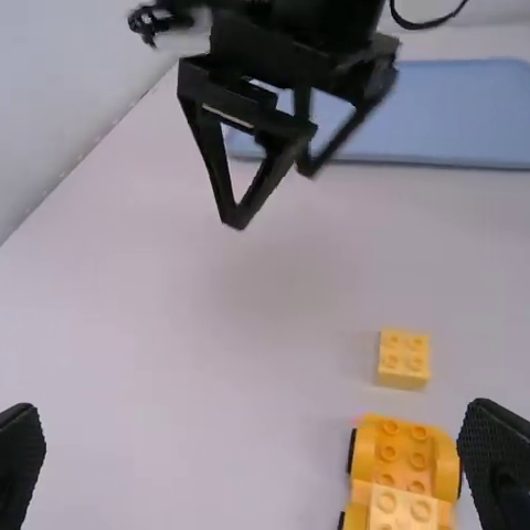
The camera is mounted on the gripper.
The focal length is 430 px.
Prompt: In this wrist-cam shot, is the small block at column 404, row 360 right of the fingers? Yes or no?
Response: yes

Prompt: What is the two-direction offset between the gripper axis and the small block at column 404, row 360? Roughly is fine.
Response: The gripper should go 10 centimeters to the right and 11 centimeters down.

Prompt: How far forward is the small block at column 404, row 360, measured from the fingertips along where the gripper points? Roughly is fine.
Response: Roughly 17 centimeters ahead of the tips.

